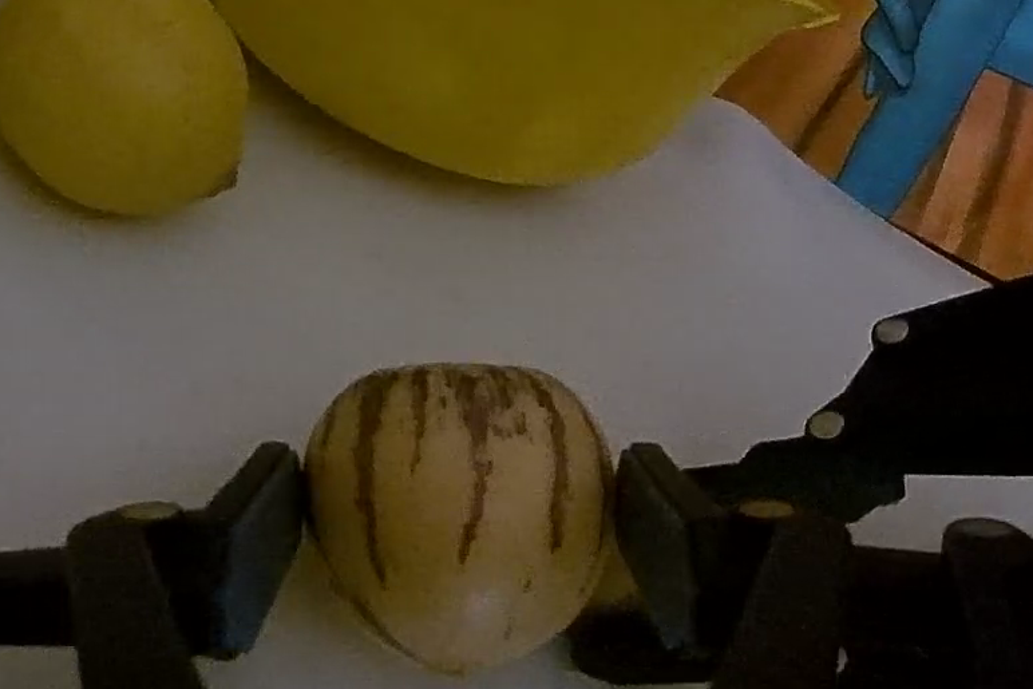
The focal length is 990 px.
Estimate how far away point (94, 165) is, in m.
0.189
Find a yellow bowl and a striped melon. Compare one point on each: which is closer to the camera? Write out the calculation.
Yellow bowl: pixel (503, 40), depth ≈ 23.4 cm
Striped melon: pixel (459, 487), depth ≈ 14.1 cm
Depths: 14.1 < 23.4
Answer: striped melon
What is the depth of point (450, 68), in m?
0.243
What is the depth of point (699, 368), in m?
0.276
